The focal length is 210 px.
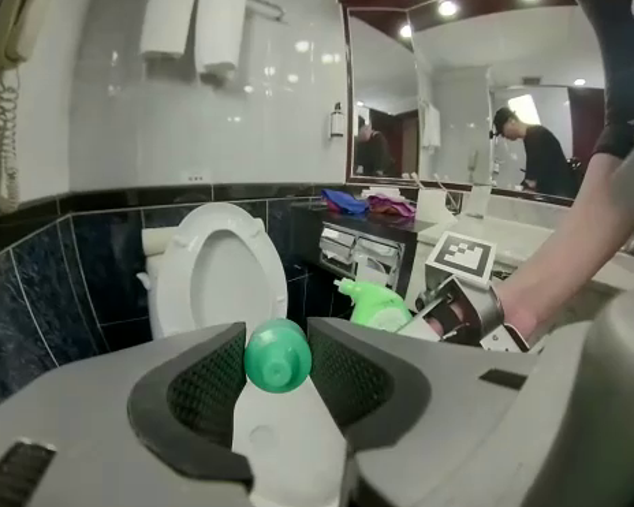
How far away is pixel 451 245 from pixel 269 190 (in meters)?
0.698

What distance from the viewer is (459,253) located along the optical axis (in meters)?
0.199

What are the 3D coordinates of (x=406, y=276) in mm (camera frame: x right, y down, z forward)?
(250, 68, 584)

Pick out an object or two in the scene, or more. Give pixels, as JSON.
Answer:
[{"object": "white bottle", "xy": [283, 454]}]

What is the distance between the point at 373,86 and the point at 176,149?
1126 millimetres

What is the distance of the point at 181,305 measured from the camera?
40.5 centimetres

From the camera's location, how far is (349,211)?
2.348 feet

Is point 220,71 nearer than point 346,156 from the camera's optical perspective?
Yes

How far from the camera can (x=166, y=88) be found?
0.397 m

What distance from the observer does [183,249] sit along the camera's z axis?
41.2 centimetres

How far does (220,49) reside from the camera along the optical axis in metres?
0.381

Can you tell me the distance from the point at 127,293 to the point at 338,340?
76.5 centimetres

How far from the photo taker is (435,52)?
4.437ft

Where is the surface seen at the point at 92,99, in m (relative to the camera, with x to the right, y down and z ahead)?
(-0.617, -0.416, 0.261)

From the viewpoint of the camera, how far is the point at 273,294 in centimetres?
58.9

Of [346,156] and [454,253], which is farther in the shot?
[346,156]

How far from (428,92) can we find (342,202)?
188.0 centimetres

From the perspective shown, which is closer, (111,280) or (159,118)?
(159,118)
